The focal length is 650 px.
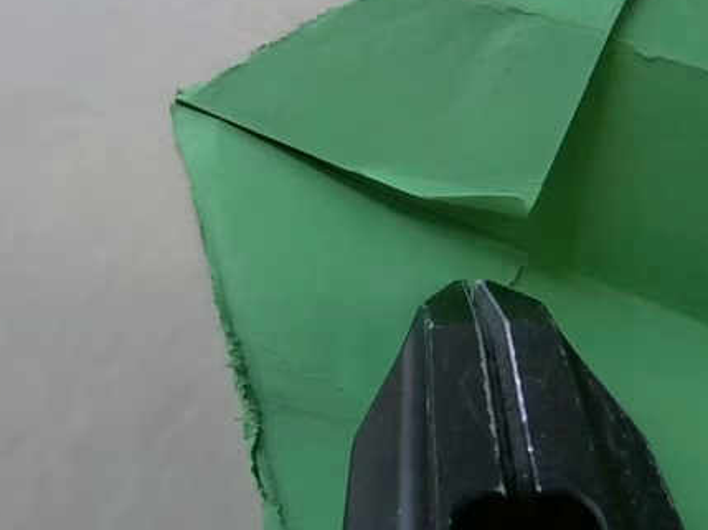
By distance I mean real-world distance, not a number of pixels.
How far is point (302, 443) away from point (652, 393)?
0.166 feet

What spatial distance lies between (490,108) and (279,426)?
6.1 cm

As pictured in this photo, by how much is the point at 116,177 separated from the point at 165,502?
0.058m

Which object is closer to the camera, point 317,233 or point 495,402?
point 495,402

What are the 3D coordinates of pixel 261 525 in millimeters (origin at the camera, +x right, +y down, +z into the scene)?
(-12, 34, 86)

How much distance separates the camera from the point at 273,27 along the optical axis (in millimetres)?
133

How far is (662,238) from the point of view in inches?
3.88

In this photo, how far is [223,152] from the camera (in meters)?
0.114

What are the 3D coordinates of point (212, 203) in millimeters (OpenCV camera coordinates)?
(-23, -10, 110)

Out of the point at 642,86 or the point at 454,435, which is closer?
the point at 454,435

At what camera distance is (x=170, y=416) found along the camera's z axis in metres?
0.096

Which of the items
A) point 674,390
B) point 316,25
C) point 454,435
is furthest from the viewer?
point 316,25

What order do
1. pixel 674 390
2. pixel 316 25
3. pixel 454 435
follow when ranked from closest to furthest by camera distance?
pixel 454 435 → pixel 674 390 → pixel 316 25

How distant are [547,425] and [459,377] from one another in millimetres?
10

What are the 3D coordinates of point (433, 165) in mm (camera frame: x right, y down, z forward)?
(13, -16, 106)

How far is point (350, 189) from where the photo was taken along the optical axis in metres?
0.109

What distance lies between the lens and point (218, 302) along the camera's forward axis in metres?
0.101

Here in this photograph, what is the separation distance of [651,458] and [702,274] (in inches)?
1.86

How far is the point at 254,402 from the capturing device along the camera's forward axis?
93mm

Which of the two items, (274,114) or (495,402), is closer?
(495,402)

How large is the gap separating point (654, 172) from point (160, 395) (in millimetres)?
83

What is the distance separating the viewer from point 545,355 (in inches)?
2.72

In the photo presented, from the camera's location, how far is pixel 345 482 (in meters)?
0.083
